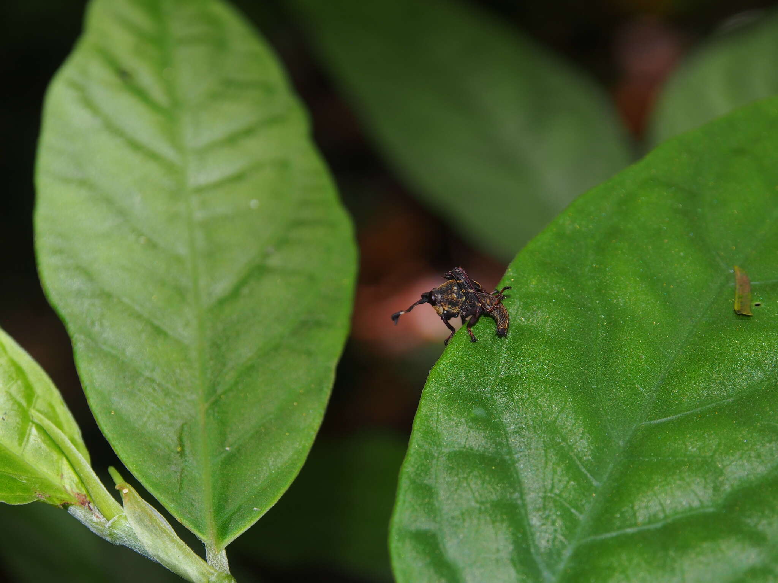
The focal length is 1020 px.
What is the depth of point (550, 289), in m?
0.098
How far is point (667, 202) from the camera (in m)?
0.101
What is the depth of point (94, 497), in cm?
9.5
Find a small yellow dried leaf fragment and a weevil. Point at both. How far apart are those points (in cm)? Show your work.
Small yellow dried leaf fragment: at (742, 292), depth: about 9.5 cm
Weevil: at (463, 303), depth: about 10.5 cm
Offset across the image: about 2.6 cm
Depth offset = 10.5 - 9.5 = 1.0 cm
Total distance = sqrt(offset across the image^2 + depth offset^2) = sqrt(2.6^2 + 1.0^2) = 2.8 cm
